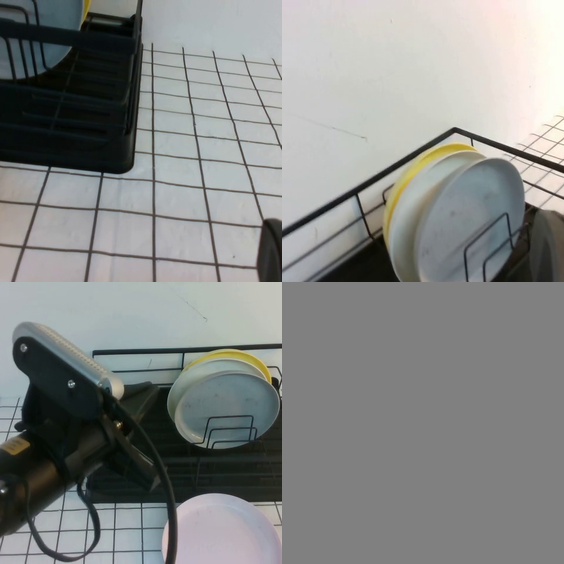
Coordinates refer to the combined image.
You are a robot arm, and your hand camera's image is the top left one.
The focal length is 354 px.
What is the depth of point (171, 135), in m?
0.43
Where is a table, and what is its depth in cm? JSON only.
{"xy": [222, 146], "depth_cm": 42.9}
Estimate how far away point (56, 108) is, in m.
0.40
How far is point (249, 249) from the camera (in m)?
0.33
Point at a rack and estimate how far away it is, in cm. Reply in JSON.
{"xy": [75, 117], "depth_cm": 39.2}
